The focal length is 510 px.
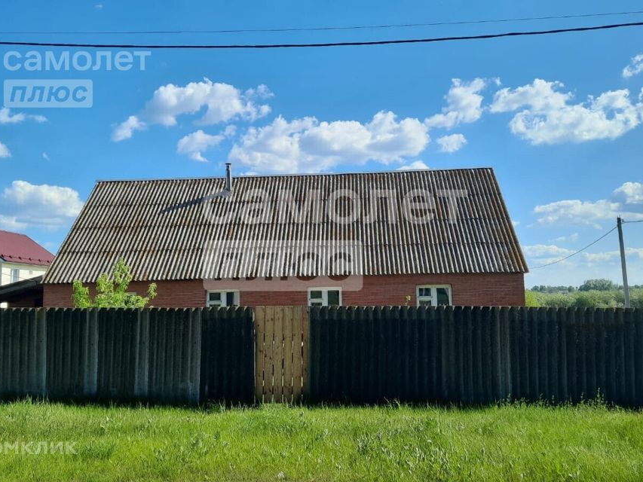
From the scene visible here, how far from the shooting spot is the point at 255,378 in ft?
26.7

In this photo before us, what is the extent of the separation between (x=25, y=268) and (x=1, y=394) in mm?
37107

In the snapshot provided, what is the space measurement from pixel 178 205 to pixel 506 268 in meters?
11.3

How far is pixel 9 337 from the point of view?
28.5ft

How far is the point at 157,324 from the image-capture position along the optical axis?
8386 mm

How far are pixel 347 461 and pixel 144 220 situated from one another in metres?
14.4

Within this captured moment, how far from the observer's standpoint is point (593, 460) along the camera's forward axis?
4.71 m

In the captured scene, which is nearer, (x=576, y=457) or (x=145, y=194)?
(x=576, y=457)

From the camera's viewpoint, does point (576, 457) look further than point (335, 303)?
No

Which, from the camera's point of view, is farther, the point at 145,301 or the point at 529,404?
the point at 145,301

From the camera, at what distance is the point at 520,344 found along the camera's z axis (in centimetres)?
789

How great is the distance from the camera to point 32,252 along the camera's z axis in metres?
42.7

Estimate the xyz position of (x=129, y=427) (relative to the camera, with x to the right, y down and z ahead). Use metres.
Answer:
(-2.40, 2.33, 6.39)

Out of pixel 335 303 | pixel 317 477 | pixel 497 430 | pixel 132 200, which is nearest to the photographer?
pixel 317 477

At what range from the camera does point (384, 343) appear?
802cm

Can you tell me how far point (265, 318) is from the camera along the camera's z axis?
8.24 meters

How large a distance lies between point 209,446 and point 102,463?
1052 mm

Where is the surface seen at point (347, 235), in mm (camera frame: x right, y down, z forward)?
(836, -177, 16100)

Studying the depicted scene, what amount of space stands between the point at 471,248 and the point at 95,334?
1055cm

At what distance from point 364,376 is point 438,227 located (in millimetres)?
9016

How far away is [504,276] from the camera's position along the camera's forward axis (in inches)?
560

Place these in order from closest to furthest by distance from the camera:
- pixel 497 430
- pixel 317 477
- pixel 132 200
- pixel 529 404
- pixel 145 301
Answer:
pixel 317 477, pixel 497 430, pixel 529 404, pixel 145 301, pixel 132 200

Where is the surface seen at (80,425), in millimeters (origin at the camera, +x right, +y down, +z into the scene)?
(-3104, 2373, 6598)
